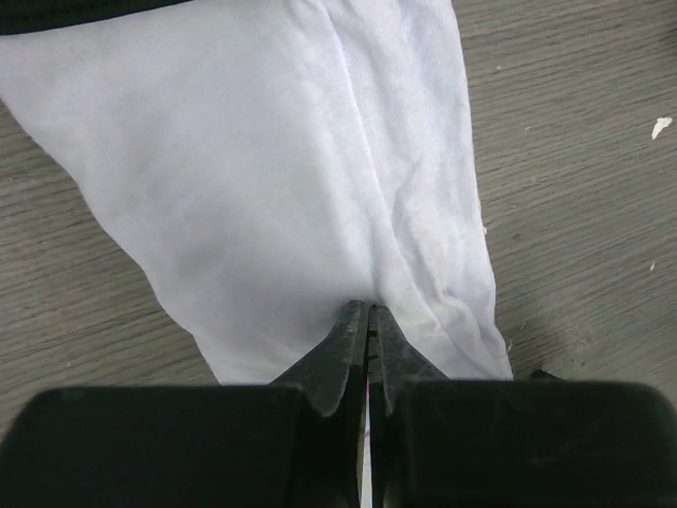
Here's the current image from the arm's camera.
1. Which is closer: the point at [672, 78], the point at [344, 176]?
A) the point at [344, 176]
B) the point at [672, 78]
A
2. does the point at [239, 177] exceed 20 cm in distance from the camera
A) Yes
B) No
B
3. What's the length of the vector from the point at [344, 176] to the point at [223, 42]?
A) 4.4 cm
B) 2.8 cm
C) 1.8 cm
A
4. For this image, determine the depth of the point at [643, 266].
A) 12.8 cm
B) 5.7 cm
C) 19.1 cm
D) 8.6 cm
C
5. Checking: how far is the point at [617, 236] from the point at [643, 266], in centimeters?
2.6 cm
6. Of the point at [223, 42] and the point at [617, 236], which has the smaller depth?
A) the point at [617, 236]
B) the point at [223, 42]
B
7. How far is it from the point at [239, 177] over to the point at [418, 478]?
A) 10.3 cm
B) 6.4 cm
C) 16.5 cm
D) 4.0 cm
A
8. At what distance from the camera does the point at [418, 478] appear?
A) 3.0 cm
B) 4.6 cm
A
